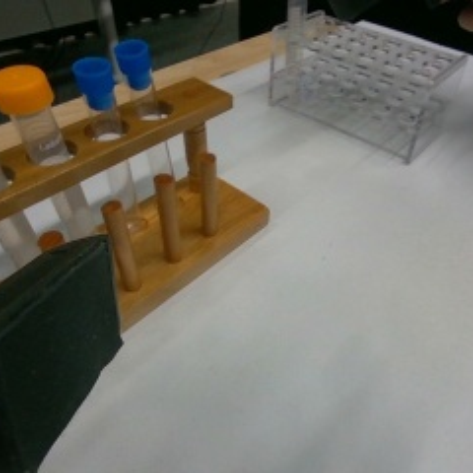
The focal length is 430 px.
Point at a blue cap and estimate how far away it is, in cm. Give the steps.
Location: (133, 48)
Edge pixels: (130, 39), (137, 88)
Span in pixels = sqrt((137 - 130)^2 + (88 - 39)^2) = 49 px
Real span: about 2.3 cm
Distance = focal length * real span / span in pixels = 430 * 2.3 / 49 = 20.2 cm
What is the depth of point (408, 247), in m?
0.296
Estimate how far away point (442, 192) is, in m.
0.344
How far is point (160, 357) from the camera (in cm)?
22.4
